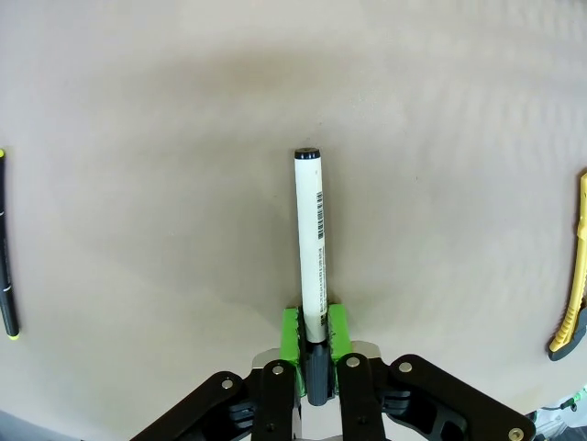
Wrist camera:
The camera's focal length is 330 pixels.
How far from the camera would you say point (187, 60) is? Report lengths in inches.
Somewhere near 4.4 in.

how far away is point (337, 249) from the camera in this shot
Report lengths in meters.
Depth: 0.144 m.

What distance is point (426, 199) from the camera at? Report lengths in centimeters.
13.6 cm, roughly.

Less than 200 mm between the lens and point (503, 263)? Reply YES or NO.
YES

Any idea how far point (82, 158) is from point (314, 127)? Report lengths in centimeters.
Somewhere around 10.3 cm.

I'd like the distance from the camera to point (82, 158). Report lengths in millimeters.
Approximately 127 mm.

